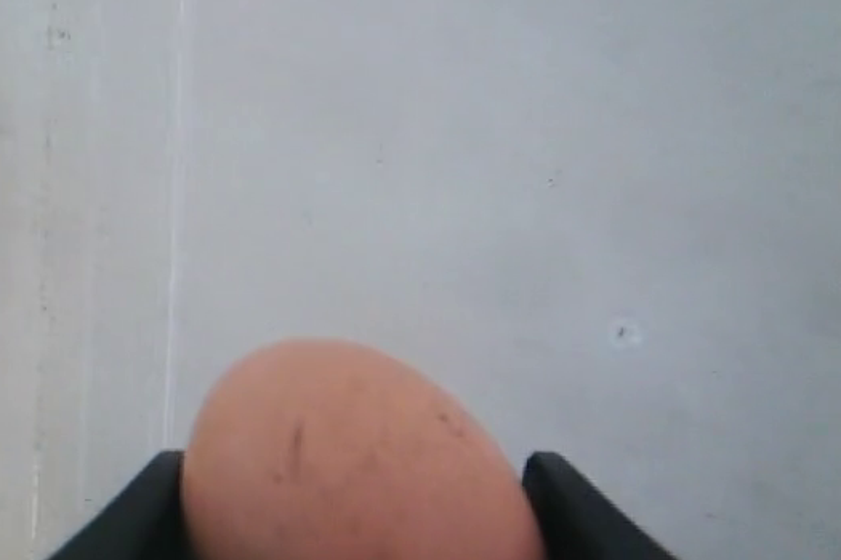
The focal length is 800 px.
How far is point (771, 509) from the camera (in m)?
0.192
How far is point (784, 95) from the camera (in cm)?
18.8
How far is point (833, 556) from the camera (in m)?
0.190
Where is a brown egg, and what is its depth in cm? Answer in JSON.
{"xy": [364, 533], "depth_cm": 8.9}
